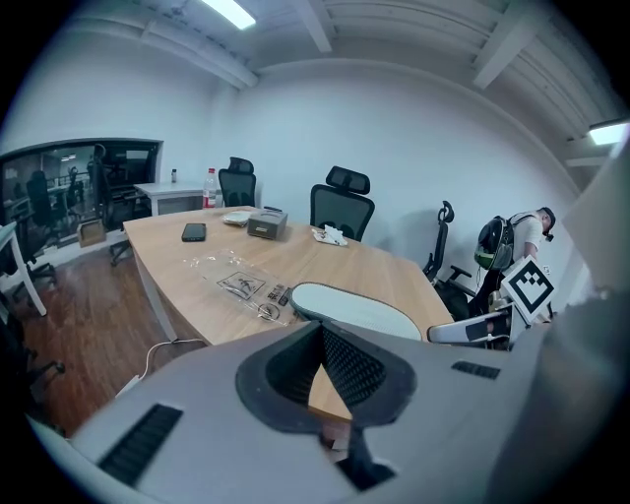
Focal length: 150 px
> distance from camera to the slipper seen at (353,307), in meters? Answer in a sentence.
The distance from the camera to the slipper seen at (353,307) is 0.271 meters.
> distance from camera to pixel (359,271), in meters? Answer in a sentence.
The distance from the camera to pixel (359,271) is 0.505 meters.
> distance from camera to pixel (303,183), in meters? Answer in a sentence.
The distance from the camera to pixel (303,183) is 1.659 meters.
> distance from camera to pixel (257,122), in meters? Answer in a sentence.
The distance from the camera to pixel (257,122) is 1.576 meters.
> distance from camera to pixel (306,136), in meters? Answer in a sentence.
The distance from the camera to pixel (306,136) is 1.478 meters.
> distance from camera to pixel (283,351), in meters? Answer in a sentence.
The distance from the camera to pixel (283,351) is 0.064 meters.
